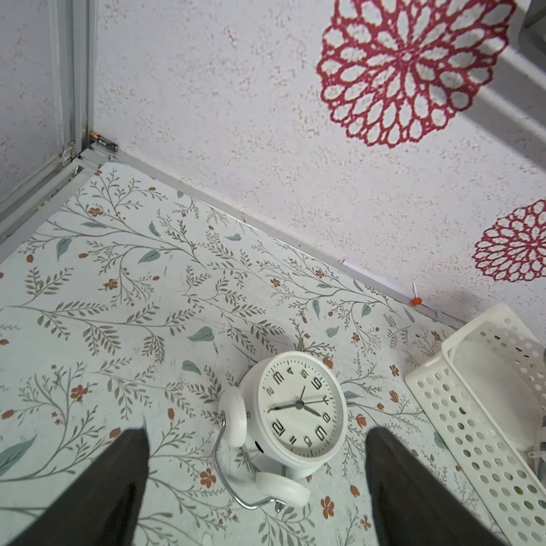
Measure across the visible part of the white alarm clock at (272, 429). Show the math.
Actual size: about 12.5 cm
Opposite edges: (222, 428), (345, 431)
Size in pixels = sqrt((345 - 222)^2 + (431 - 428)^2) = 123 px
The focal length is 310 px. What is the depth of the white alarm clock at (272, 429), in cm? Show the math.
Depth = focal length * actual size / size in pixels = 310 * 12.5 / 123 = 31.5 cm
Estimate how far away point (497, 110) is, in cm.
38.7
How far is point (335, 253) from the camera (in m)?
0.542
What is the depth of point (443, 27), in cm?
34.6
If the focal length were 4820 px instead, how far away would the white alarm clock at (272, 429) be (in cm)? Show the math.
Depth = focal length * actual size / size in pixels = 4820 * 12.5 / 123 = 489.8 cm
